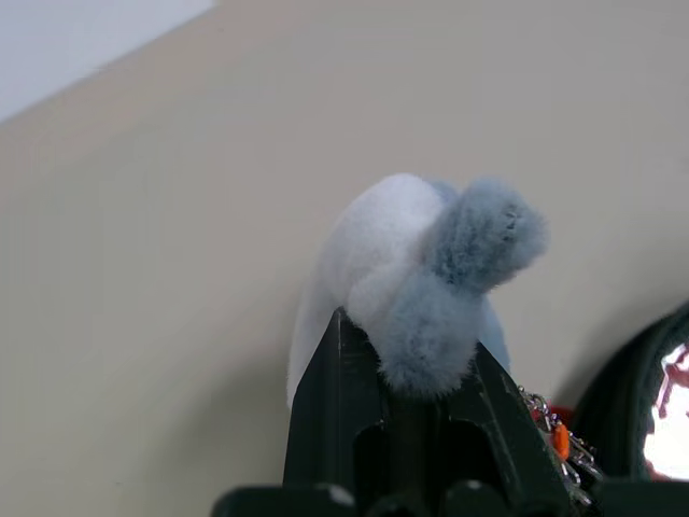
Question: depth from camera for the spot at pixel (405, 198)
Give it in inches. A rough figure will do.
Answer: 4 inches

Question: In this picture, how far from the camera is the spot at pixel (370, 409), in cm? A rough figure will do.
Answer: 6 centimetres

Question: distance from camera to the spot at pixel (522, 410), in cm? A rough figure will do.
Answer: 6 centimetres

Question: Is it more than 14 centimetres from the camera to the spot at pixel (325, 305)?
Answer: no

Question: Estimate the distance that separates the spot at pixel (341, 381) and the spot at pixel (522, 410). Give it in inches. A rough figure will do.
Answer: 1 inch

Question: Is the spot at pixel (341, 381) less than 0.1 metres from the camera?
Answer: yes

